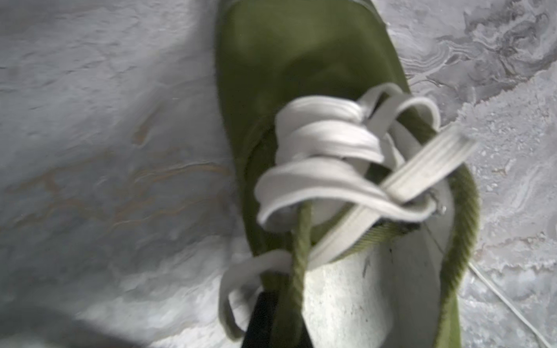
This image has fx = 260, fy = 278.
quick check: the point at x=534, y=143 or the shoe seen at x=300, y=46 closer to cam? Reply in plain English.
I'd say the shoe seen at x=300, y=46.
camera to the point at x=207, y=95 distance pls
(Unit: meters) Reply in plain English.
Estimated at 0.149 meters.
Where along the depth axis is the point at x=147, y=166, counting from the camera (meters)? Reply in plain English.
Roughly 0.139 meters.
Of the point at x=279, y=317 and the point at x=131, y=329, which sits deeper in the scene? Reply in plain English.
The point at x=131, y=329 is farther.
